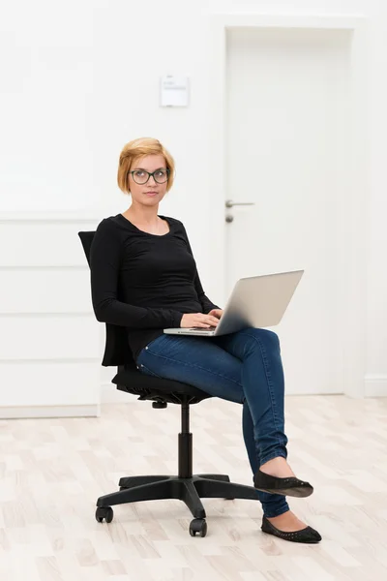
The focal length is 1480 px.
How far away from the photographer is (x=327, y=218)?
334 inches

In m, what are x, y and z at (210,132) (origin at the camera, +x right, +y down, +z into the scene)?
(0.09, -0.87, 8.12)

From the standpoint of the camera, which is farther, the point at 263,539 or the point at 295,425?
the point at 295,425

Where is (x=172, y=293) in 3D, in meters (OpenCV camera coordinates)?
(-0.07, 0.01, 4.93)

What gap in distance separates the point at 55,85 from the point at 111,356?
3.36m

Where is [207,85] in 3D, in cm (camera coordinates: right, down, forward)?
(8, -112, 811)

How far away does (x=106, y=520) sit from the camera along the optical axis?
189 inches

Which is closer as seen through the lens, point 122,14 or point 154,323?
point 154,323

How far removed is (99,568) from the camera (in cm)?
412

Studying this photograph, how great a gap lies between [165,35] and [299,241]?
1393 millimetres

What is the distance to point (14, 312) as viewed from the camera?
7.45m

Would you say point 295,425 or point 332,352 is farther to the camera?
point 332,352

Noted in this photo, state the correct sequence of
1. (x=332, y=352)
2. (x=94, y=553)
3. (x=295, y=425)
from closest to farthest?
(x=94, y=553) → (x=295, y=425) → (x=332, y=352)

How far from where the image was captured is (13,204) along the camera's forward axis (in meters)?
7.97

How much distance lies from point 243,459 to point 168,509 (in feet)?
3.77

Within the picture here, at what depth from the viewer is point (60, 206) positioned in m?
8.01

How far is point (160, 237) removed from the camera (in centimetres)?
501

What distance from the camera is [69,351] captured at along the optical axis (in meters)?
7.50

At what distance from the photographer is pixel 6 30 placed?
789cm

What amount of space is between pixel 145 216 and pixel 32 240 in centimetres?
245

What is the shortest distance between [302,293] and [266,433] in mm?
4186

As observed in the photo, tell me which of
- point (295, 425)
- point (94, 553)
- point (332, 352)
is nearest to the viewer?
point (94, 553)

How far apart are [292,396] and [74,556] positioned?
14.0 feet
